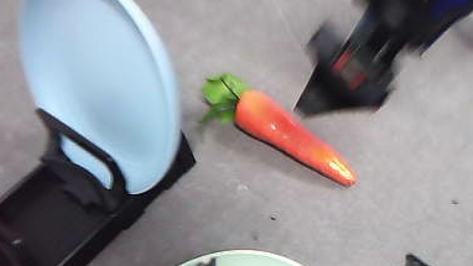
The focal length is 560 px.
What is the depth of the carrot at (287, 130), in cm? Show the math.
Real size ≈ 15.0 cm
Edge pixels: (203, 92), (336, 152)
Size in pixels = √((336 − 203)² + (152 − 92)²) = 146 px
Distance from the camera = focal length × real size / size in pixels = 560 × 15.0 / 146 = 57.5 cm
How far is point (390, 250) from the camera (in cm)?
48.4
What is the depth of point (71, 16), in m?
0.495
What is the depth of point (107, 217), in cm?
50.5
